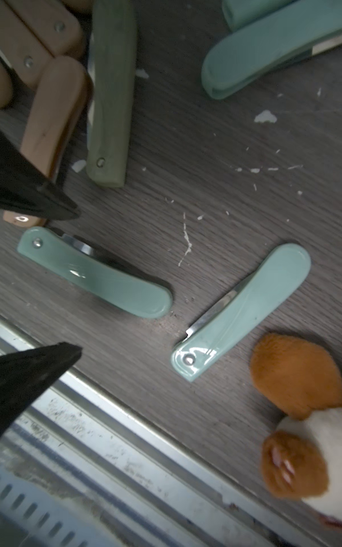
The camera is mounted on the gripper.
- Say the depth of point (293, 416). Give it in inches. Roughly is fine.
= 4
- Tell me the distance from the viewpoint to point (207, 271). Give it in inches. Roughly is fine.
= 5
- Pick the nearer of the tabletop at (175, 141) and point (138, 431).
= tabletop at (175, 141)
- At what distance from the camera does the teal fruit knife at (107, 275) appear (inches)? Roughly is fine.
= 5
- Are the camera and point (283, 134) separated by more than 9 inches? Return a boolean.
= False
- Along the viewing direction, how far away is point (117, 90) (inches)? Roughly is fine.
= 4
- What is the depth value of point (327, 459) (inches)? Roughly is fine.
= 3
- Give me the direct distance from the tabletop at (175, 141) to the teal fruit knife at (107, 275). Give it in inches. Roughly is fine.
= 3
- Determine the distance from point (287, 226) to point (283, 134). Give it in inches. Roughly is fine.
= 2
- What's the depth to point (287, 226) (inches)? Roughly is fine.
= 4
